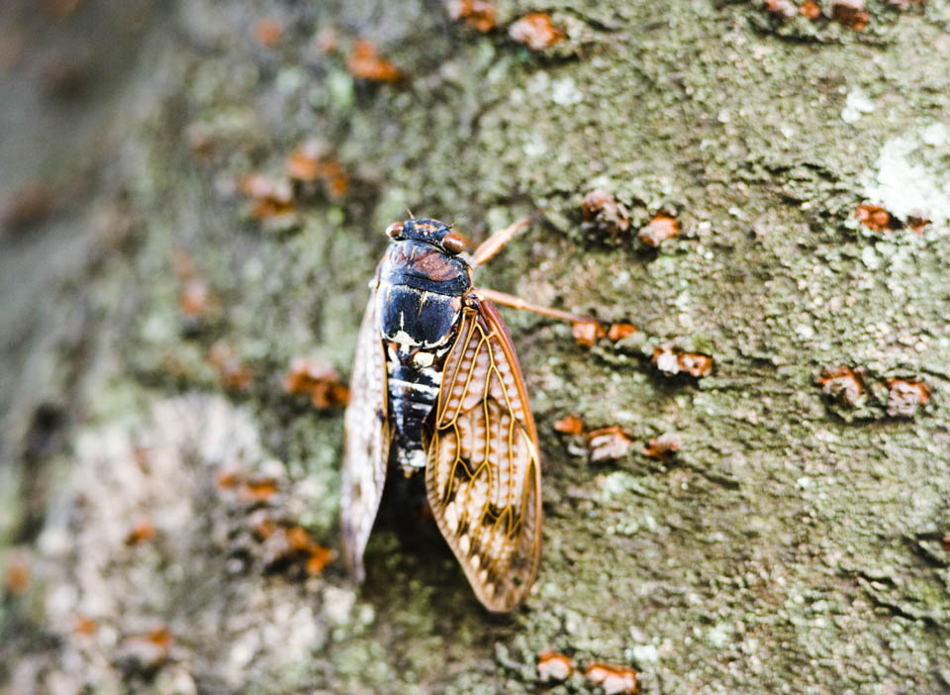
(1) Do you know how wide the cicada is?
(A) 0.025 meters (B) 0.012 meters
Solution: A
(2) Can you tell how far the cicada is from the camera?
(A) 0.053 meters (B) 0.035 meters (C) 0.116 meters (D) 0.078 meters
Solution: C
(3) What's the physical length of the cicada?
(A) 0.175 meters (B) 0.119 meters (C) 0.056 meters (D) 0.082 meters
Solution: C
